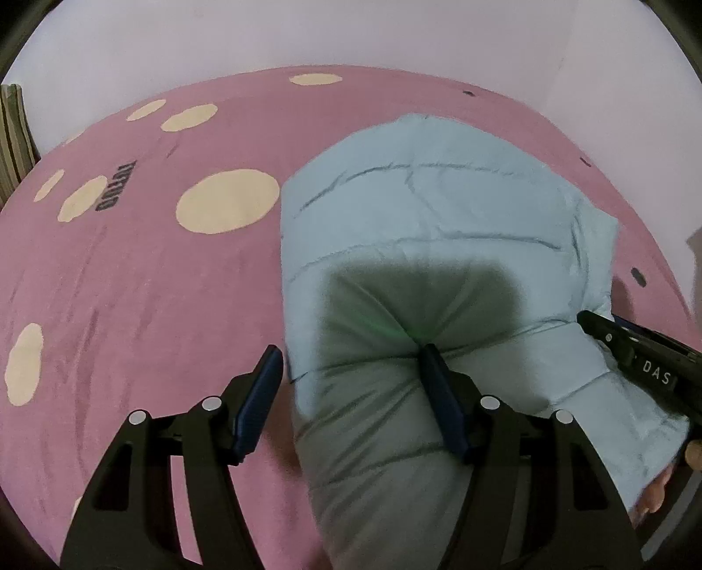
(1) The light blue puffer jacket @ (x=439, y=246) — depth?
Solution: 0.116 metres
(2) What depth does the camera see the pink bed cover @ (x=145, y=281) at?
Solution: 0.173 metres
(3) Please report the distance between the lens and point (x=379, y=490).
Solution: 0.071 metres
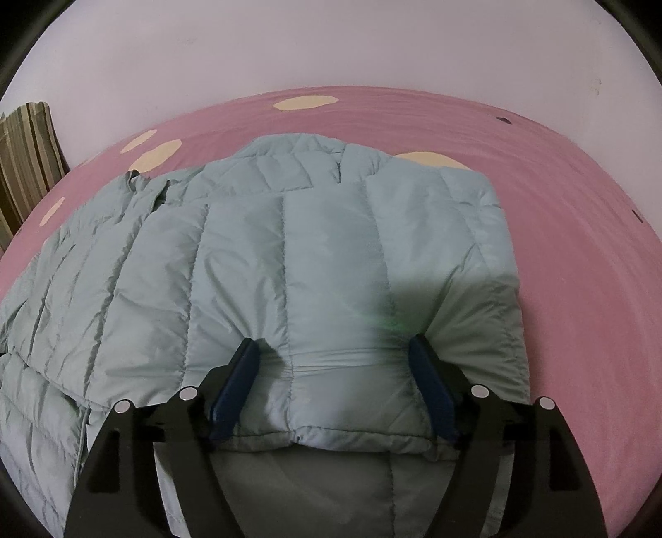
(4) The pale blue-green quilted puffer jacket @ (x=289, y=265) — depth?
Solution: 0.122 metres
(5) What depth does the camera see point (x=264, y=66) at?
Solution: 0.405 metres
(6) Please report the distance between the lens and point (x=284, y=259).
Solution: 0.124 metres
